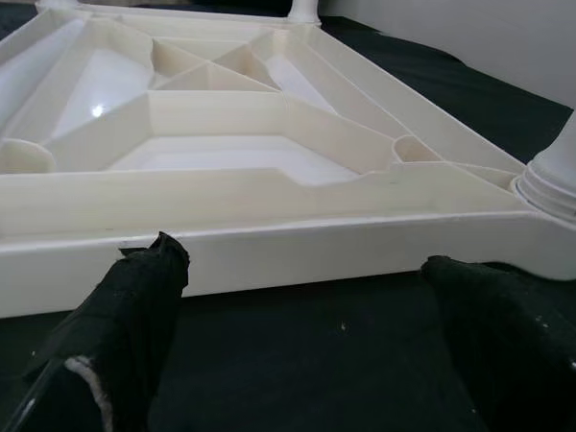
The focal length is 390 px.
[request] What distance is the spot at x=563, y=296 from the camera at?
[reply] 20.5 centimetres
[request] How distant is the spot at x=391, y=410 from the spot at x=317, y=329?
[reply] 4.3 centimetres
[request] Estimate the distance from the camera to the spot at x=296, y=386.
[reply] 15.3 centimetres
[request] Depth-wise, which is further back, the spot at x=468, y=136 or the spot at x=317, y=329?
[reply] the spot at x=468, y=136
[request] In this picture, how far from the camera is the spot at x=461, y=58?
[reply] 70.9 centimetres
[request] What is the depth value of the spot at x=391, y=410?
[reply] 14.9 centimetres
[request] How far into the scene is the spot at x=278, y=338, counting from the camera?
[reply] 16.9 centimetres
